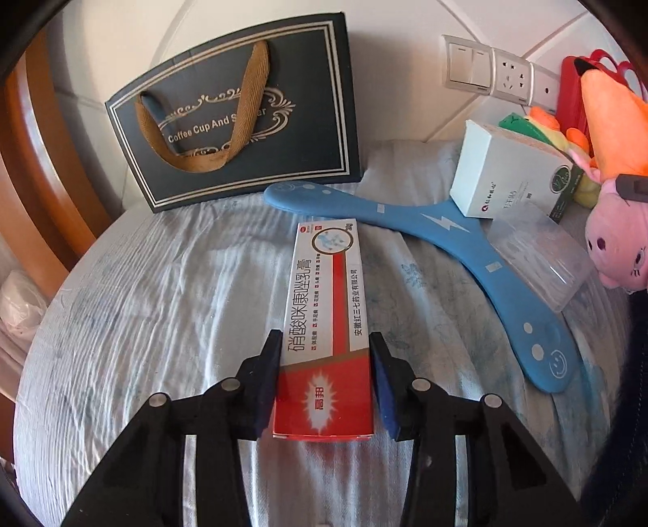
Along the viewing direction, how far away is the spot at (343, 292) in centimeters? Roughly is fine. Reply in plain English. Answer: Its depth is about 12 cm.
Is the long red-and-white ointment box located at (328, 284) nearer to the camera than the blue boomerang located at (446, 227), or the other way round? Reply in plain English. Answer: The long red-and-white ointment box.
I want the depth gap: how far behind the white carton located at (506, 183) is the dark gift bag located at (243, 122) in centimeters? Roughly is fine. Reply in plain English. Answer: 4 cm.
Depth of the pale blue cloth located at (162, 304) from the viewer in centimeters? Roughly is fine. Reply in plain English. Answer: 16 cm or so.
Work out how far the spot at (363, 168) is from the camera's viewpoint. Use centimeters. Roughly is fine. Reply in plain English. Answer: The camera is 25 cm from the spot at (363, 168).
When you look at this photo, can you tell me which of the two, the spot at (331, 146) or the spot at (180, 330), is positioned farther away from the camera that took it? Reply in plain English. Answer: The spot at (331, 146) is more distant.
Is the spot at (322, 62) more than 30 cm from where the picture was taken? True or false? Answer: False.
